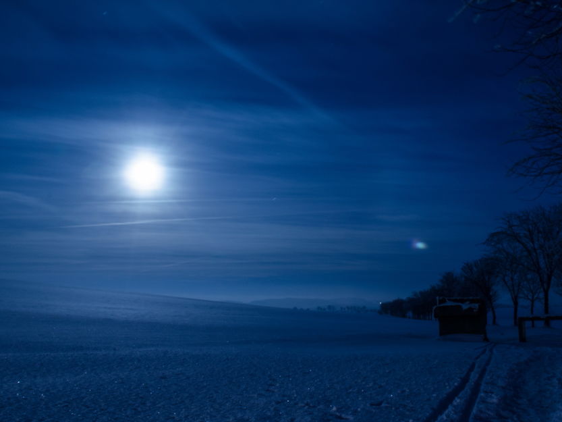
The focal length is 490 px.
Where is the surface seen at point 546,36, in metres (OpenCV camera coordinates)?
(2.67, -1.76, 4.91)

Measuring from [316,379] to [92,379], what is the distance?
3.29m

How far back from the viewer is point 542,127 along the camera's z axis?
9.18m

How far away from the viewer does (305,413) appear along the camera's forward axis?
5.39 metres

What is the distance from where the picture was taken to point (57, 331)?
13.9 m

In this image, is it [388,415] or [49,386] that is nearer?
[388,415]

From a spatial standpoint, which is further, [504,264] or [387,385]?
[504,264]

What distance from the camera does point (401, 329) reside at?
83.5 feet

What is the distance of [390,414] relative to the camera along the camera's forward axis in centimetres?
534

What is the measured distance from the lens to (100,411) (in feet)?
17.4

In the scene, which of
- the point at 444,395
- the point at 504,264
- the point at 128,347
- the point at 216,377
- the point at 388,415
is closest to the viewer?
the point at 388,415

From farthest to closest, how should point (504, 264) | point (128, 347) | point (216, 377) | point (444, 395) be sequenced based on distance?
point (504, 264)
point (128, 347)
point (216, 377)
point (444, 395)

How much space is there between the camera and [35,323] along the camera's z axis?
625 inches

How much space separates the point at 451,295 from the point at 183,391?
152ft

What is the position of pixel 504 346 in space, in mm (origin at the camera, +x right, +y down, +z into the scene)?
(6869, 4138, 14951)

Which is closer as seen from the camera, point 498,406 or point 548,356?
point 498,406

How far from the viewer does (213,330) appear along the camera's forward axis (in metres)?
18.1

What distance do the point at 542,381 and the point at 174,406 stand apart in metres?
5.88

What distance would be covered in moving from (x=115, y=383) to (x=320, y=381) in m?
2.94

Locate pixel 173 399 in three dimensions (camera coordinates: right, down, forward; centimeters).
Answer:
(-131, 229, 596)

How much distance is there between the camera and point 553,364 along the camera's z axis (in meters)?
10.2

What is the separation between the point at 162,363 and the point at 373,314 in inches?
1566

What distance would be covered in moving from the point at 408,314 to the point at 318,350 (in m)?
66.1
